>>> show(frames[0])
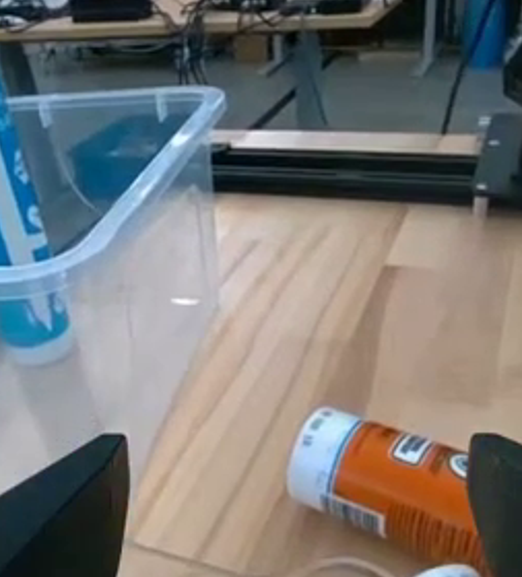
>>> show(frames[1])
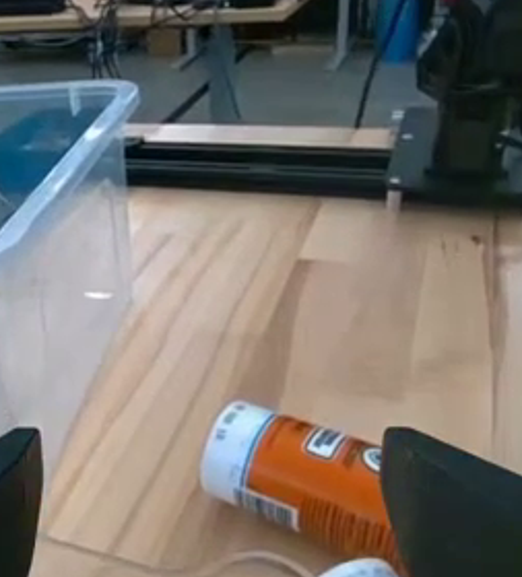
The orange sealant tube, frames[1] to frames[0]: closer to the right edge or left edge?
right edge
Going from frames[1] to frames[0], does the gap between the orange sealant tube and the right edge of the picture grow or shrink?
shrink
